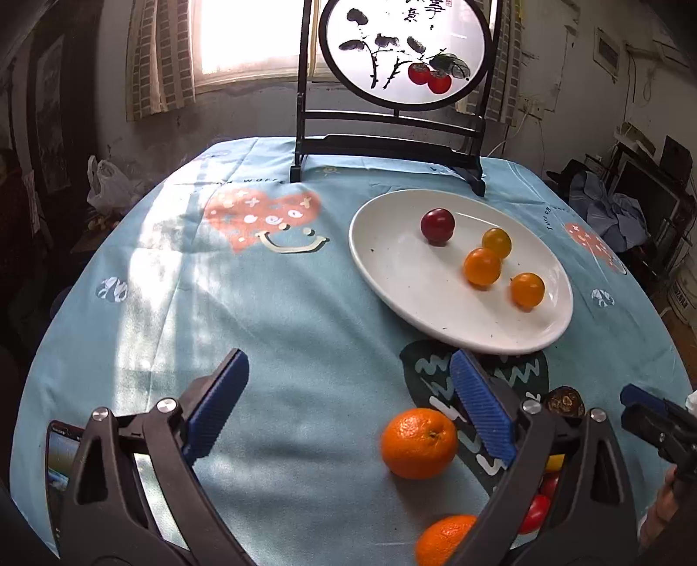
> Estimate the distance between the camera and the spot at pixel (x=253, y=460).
around 13.1 centimeters
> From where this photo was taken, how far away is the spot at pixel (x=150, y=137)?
around 86.7 centimeters
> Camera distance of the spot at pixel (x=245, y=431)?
around 14.4 centimeters
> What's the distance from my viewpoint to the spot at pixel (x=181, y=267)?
around 23.9 centimeters
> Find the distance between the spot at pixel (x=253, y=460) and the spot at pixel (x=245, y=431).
around 2.1 centimeters
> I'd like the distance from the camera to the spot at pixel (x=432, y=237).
around 29.0 centimeters
